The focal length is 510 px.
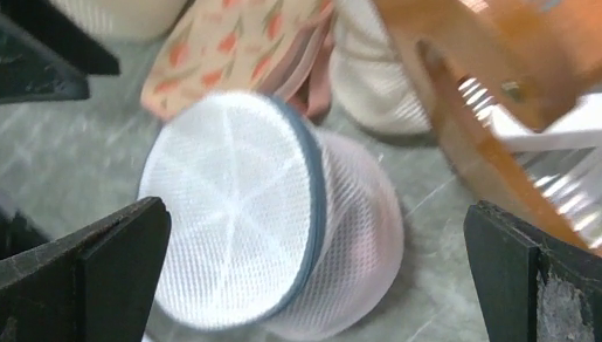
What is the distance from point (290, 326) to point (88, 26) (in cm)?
42.7

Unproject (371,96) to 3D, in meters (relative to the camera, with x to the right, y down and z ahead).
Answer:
(0.061, -0.064, 0.429)

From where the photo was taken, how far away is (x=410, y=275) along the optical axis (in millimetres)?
400

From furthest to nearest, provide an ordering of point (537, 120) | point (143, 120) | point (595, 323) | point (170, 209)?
point (143, 120)
point (170, 209)
point (537, 120)
point (595, 323)

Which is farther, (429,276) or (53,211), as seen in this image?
(53,211)

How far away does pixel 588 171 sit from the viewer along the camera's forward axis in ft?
1.042

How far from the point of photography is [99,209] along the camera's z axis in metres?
0.553

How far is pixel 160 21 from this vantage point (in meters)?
0.575

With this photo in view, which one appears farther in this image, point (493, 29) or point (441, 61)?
point (441, 61)

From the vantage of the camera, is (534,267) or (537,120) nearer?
(534,267)

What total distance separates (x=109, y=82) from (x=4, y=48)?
331 mm

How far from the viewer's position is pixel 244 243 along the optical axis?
349mm

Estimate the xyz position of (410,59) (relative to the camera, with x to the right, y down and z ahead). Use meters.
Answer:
(0.049, -0.050, 0.220)

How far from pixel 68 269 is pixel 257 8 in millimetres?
453

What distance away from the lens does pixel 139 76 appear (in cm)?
58.9

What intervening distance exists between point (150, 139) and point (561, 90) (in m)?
0.498

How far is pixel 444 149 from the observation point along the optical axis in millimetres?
356

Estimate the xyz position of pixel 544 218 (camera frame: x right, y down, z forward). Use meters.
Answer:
(0.104, 0.020, 0.211)

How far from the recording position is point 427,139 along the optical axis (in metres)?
0.427

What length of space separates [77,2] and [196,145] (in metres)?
0.271

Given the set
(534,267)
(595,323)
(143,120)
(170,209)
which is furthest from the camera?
(143,120)

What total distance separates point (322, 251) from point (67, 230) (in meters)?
0.368

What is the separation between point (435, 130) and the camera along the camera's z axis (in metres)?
0.330
